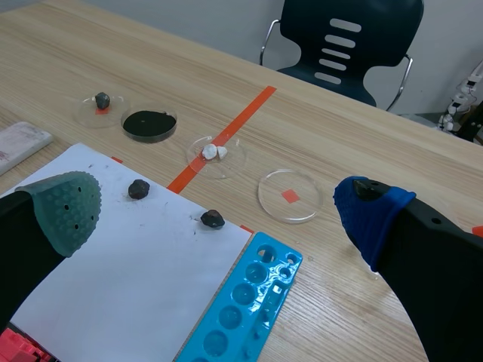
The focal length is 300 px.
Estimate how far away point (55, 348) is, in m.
0.273
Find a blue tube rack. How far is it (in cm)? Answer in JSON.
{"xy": [244, 309], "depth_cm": 24.4}
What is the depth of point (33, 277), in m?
0.085
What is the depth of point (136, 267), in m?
0.330
